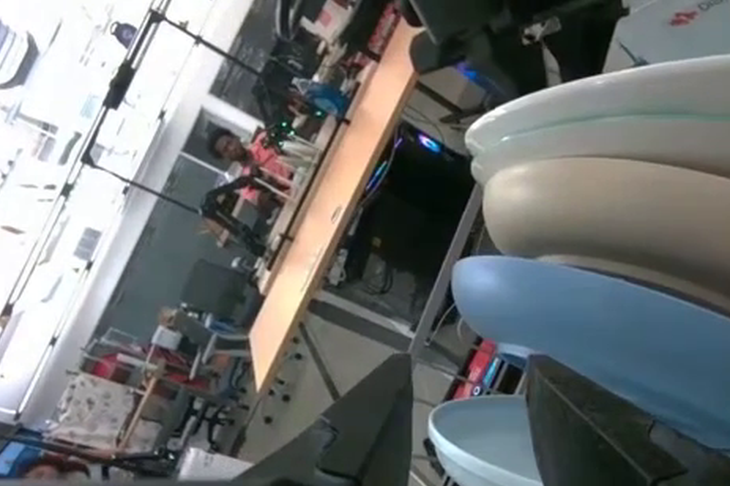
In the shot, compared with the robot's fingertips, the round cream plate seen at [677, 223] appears higher.
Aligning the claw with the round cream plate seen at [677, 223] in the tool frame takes 8.7 centimeters to the right and 1.1 centimeters up.
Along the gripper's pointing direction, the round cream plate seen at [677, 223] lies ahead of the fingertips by 9.6 centimeters.
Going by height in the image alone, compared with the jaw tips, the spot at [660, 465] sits lower.
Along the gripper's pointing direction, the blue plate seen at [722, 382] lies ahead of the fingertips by 6.4 centimeters.
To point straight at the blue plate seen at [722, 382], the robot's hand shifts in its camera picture down.
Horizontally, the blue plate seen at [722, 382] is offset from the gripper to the right.
